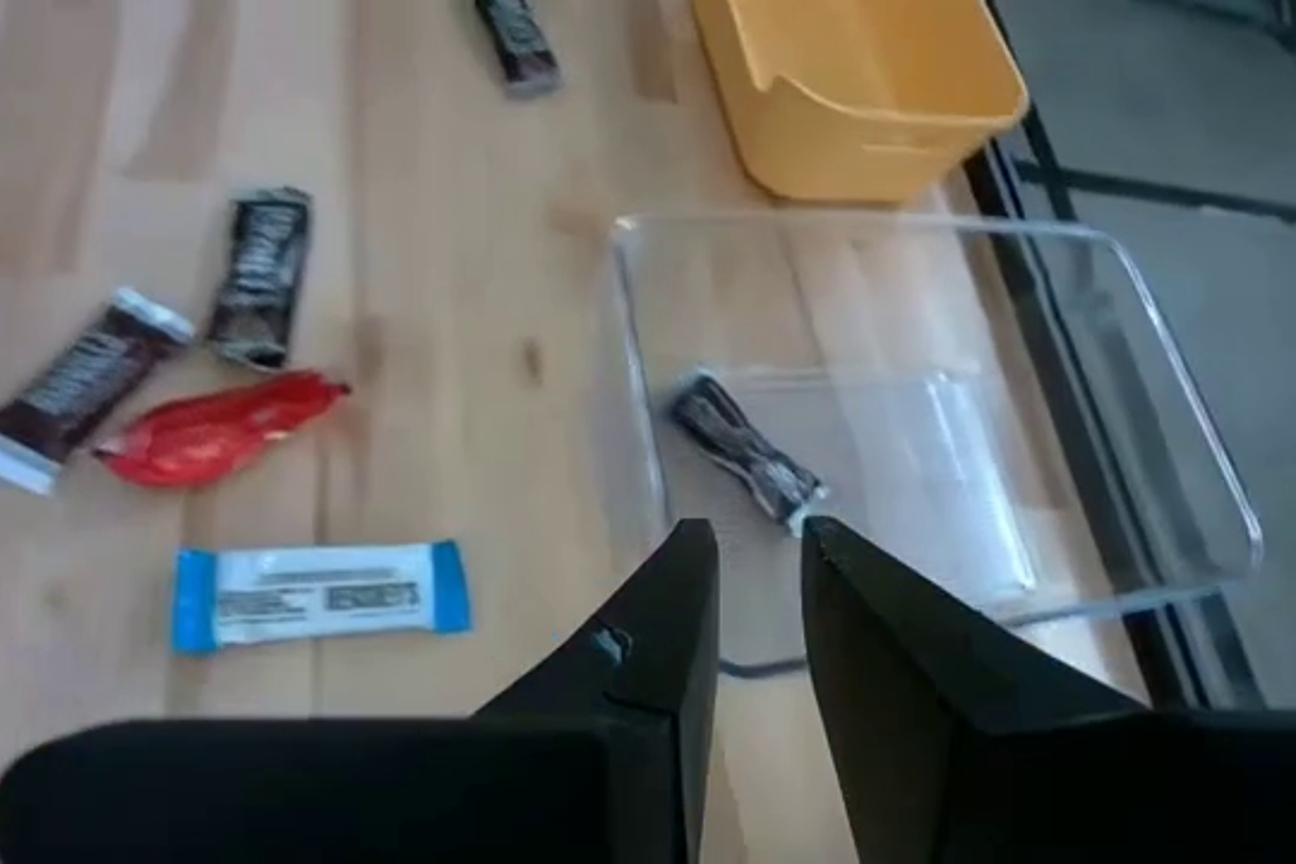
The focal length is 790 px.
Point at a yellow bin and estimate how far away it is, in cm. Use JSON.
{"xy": [867, 85], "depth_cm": 48.4}
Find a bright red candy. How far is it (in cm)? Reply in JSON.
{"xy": [195, 440], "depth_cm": 27.1}
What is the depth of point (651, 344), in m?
0.364
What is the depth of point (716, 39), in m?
0.428
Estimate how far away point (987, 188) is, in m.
0.469
